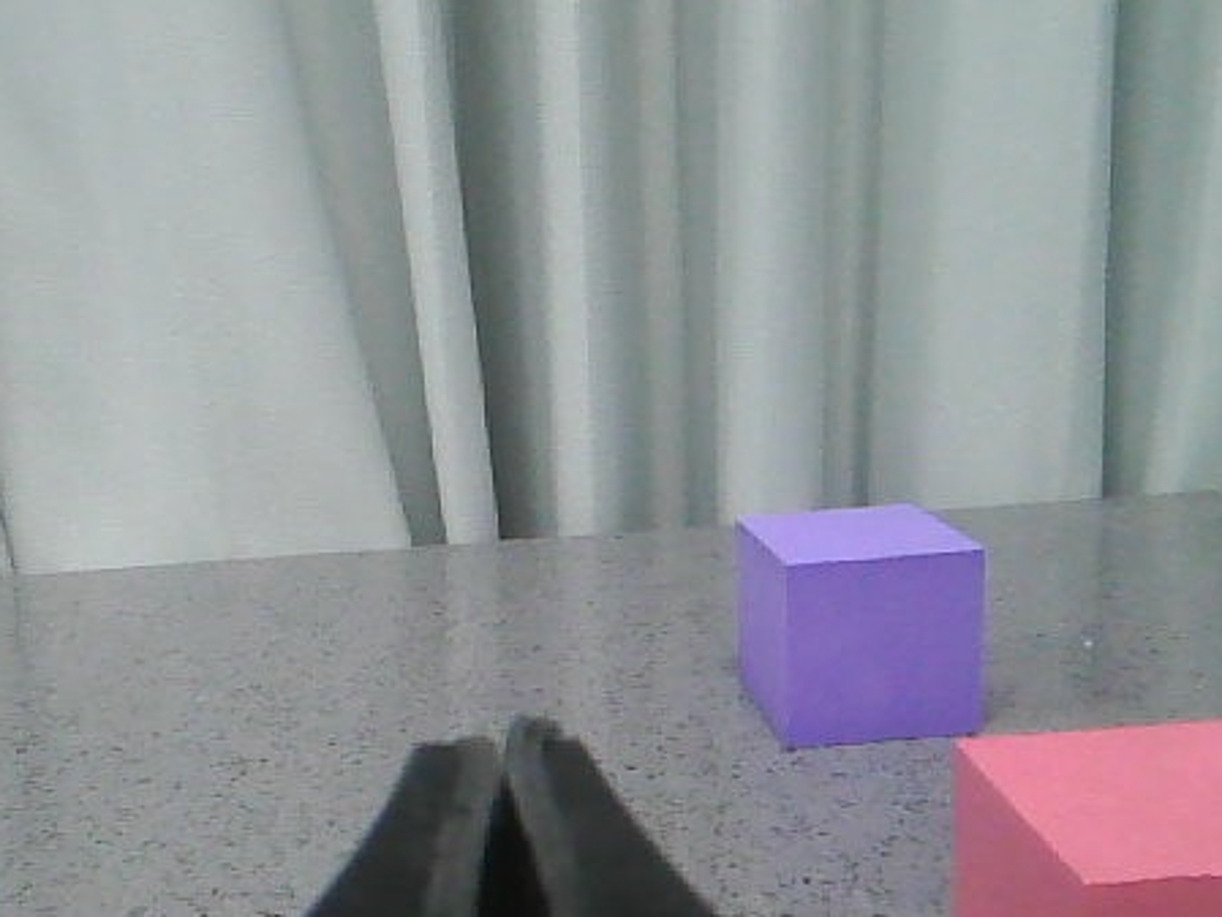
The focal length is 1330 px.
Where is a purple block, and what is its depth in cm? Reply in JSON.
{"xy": [858, 594], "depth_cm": 40.1}
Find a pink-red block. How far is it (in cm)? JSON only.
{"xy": [1155, 877], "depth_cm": 22.0}
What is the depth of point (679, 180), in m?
0.662
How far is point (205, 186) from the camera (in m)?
0.629
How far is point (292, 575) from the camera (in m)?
0.637
